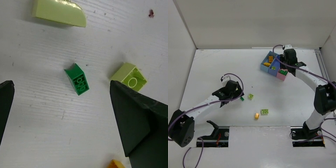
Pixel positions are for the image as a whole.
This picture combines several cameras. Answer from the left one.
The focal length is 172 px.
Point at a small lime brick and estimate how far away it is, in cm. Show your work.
Location: (128, 77)
Endpoints: (117, 70), (146, 82)
Size in the image = √((146 − 117)² + (82 − 70)²) = 31 px
True size ≈ 3.9 cm
Depth = focal length × true size ÷ size in the image = 172 × 3.9 ÷ 31 = 21.6 cm
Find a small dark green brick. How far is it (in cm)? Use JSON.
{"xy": [78, 80], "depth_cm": 19.3}
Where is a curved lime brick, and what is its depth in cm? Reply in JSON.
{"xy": [59, 10], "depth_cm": 14.8}
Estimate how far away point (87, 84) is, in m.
0.200
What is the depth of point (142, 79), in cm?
21.2
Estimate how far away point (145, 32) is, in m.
0.220
